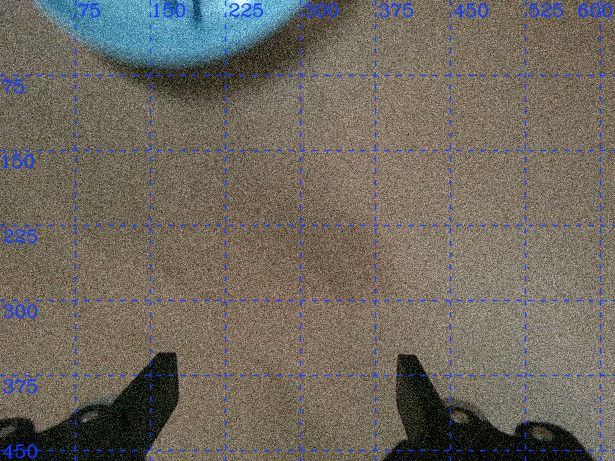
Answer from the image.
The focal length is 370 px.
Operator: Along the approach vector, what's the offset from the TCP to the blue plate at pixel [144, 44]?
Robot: 0.043 m
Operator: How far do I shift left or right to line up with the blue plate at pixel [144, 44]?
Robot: Left 0.077 m
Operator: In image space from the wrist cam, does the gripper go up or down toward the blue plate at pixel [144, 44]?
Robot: Up
